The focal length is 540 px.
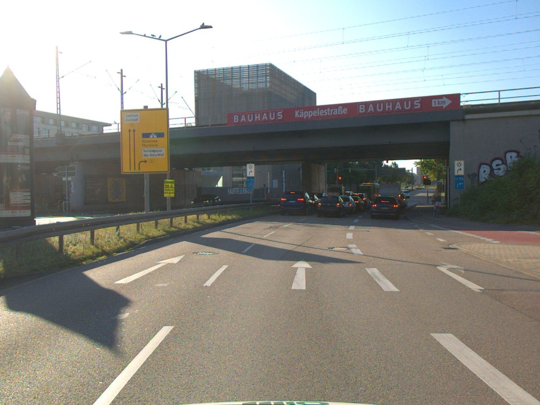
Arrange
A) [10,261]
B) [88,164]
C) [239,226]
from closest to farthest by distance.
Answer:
[10,261] → [239,226] → [88,164]

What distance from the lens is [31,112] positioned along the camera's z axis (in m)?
18.3

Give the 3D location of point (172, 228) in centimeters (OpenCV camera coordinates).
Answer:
(-390, 100, 2178)

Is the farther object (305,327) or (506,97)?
(506,97)

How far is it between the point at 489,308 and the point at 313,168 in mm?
57135

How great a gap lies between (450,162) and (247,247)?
24.0 m

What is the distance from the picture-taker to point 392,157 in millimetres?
62849

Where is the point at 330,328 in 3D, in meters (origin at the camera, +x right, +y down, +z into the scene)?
(0.73, 1.45, 6.61)

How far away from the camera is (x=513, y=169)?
31302 mm

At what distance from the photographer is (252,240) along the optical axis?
1932 centimetres

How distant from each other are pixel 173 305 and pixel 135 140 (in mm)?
19927

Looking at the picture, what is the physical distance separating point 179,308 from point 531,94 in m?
33.8

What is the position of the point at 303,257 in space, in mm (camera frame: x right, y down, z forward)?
(864, 1366, 14186)

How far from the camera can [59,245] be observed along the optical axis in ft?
47.5

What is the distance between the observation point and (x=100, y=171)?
5687 centimetres

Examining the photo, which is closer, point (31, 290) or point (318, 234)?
point (31, 290)

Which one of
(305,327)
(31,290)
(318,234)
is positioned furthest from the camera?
(318,234)

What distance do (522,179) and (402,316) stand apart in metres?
25.7

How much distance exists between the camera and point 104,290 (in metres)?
8.78

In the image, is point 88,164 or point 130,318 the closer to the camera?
point 130,318

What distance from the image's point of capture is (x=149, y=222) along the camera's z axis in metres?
20.2

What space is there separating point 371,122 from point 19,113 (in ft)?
87.9

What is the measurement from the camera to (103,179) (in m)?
57.3
